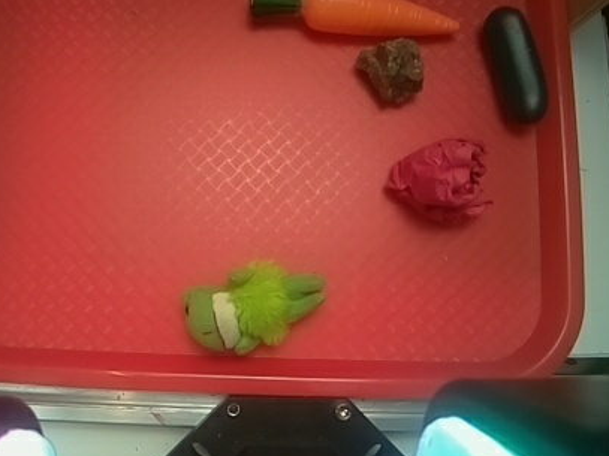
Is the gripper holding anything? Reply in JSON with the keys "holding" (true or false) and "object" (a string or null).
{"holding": false, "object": null}
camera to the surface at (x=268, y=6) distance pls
29.6cm
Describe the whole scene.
A camera looks down on a red tray with a textured surface and a raised rim. Spread out on it are an orange carrot, a brown rock, a dark rounded capsule-like object, a crumpled ball of reddish-pink paper and a green soft toy. Parts of the gripper show along the bottom edge, above a metal strip.
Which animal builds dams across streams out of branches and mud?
The beaver
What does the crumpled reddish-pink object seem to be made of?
It seems to be made of crumpled paper.
